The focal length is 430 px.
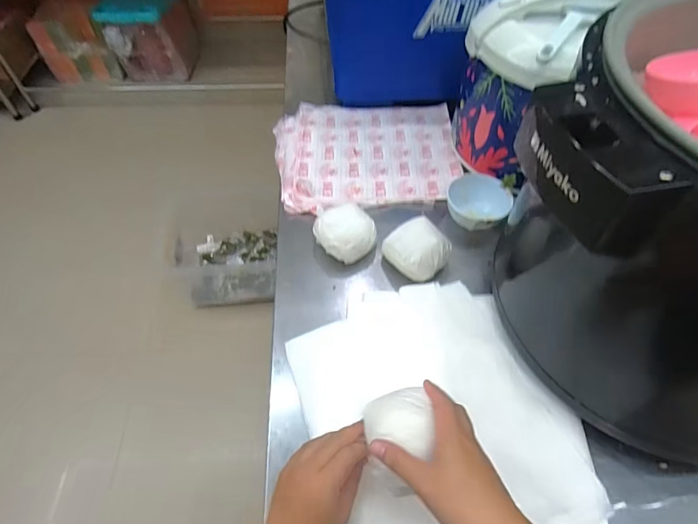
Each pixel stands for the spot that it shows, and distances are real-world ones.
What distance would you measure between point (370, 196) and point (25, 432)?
42.83 inches

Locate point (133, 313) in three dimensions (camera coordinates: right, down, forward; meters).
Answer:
(-0.652, 0.156, 1.295)

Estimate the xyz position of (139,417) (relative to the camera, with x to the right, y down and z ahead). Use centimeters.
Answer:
(-63.4, 47.3, 129.8)

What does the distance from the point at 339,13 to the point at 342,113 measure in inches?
6.55

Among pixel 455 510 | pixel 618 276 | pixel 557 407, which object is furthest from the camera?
pixel 557 407

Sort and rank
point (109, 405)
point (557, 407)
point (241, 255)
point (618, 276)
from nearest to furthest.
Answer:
point (618, 276) < point (557, 407) < point (109, 405) < point (241, 255)

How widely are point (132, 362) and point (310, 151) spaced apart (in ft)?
3.049

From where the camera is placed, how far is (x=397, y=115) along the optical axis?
2.669 ft

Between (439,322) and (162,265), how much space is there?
44.89 inches

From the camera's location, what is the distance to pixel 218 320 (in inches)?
57.90

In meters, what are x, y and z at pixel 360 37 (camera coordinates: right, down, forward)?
(0.021, -0.392, 0.745)

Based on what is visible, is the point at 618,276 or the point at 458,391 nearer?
the point at 618,276

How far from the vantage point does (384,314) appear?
55.3 cm

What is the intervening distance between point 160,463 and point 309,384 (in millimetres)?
1015

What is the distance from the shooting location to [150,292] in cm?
135.2

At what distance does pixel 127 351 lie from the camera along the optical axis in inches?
50.16

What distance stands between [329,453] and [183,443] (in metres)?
1.093

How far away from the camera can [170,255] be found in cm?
143.8

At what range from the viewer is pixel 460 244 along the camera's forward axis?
0.657 metres

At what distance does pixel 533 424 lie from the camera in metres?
0.464

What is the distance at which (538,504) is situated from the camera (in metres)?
0.427

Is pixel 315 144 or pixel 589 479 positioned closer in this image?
pixel 589 479

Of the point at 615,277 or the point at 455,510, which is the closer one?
the point at 455,510
